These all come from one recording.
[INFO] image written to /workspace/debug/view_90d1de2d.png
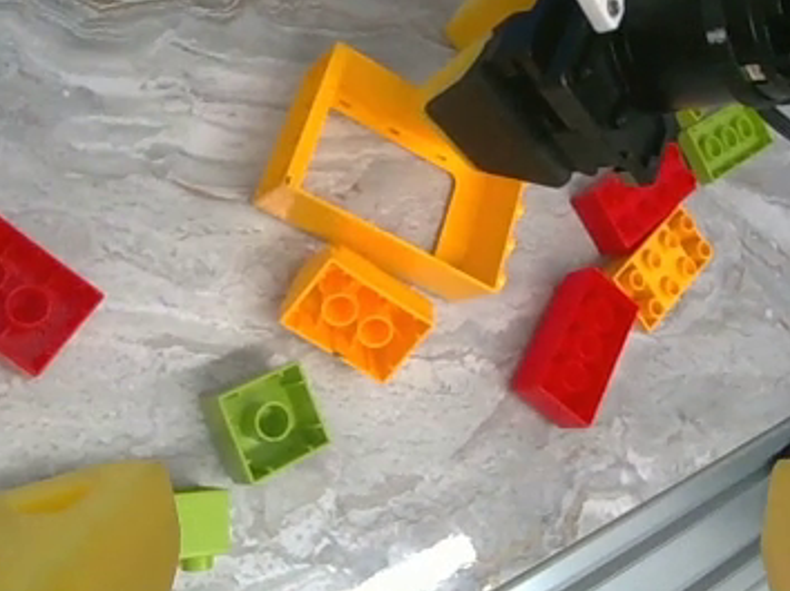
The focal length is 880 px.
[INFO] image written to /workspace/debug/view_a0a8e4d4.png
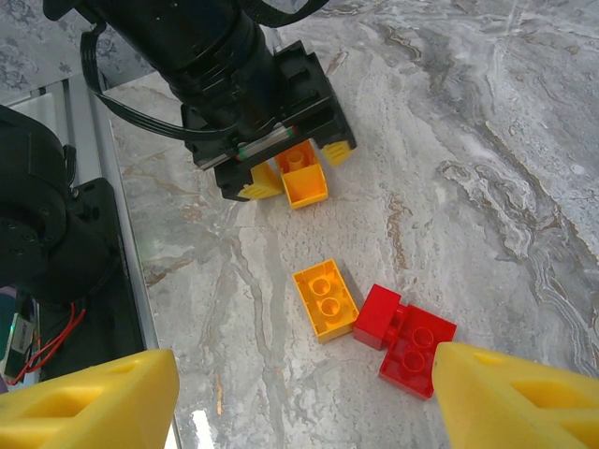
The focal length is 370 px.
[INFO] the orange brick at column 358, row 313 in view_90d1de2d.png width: 2.0 inches
